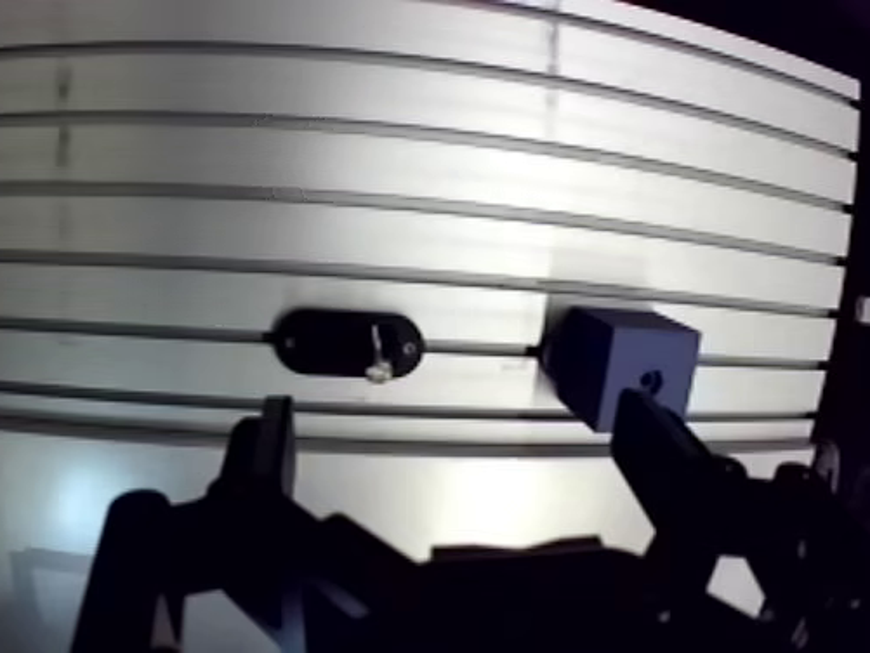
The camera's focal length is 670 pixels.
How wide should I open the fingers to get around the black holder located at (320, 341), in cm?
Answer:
It measures about 4.5 centimetres.
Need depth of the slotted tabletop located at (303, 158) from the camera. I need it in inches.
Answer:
It's 17.3 inches away.
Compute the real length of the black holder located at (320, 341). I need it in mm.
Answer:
114 millimetres, roughly.
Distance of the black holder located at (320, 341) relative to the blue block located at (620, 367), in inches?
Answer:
approx 8.1 inches
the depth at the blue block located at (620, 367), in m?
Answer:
It's 0.417 metres away.
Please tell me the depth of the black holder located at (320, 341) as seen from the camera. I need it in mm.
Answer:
It's 457 millimetres away.
